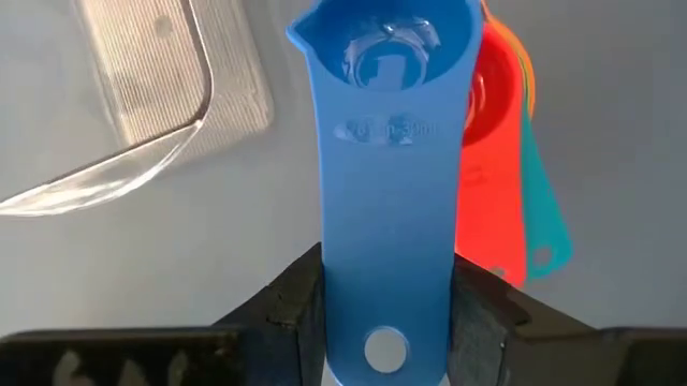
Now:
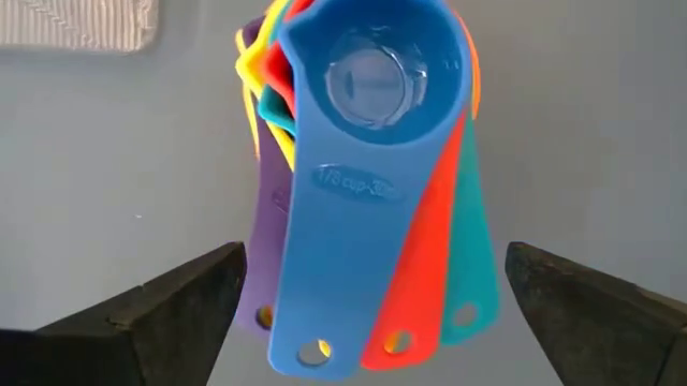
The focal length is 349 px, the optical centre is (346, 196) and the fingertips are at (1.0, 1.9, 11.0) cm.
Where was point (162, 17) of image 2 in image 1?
[273, 97]
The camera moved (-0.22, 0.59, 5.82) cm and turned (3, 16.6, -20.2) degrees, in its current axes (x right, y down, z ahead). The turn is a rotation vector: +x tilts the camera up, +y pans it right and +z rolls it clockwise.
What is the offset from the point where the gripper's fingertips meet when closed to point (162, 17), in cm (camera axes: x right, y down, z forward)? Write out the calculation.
In image 1: (273, 97)
Lens distortion: small
Corrected for the turn = (273, 97) rotated by (-3, -16.6, 20.2) degrees = (203, 69)
Parallax in y = 69 - 17 = 52 px
Pixels from centre = 69 - 196 = -127 px
Depth = (focal length · move down - pixels from centre · move ahead) / parallax = (349 · 0.59 - (-127) · 5.82) / 52 = (205.91 - (-739.14)) / 52 = 945.05 / 52 = 18.2 cm
Right of the camera ≈ -9.7 cm
Down from the camera ≈ -9.5 cm
From the fingertips = (right, down, depth) - fingertips = (-9.7, -9.5, 18.2) - (1.0, 1.9, 11.0) = (-10.7, -11.4, 7.2) cm
Would the fingertips close on that exact spot? no
